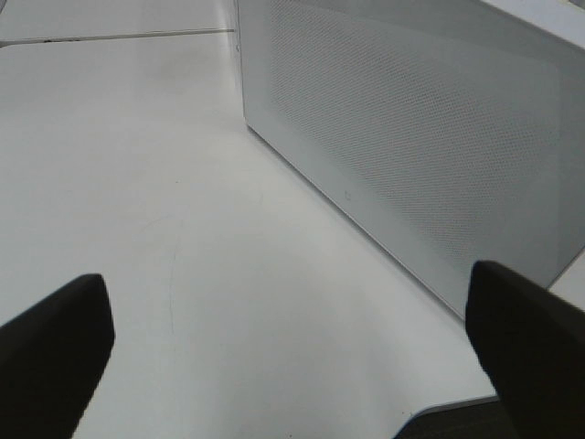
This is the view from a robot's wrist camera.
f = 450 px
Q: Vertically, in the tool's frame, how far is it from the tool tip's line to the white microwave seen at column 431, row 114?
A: In the end effector frame, the vertical misalignment between the approach axis and the white microwave seen at column 431, row 114 is 0.8 in up.
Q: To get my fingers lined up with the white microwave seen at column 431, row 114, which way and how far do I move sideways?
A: I need to move sideways to line up with the white microwave seen at column 431, row 114, and the move is 3.6 in right.
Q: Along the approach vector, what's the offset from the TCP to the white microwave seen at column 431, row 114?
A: Depth-wise, along the approach, the white microwave seen at column 431, row 114 lies in front of the fingers by 7.2 in.
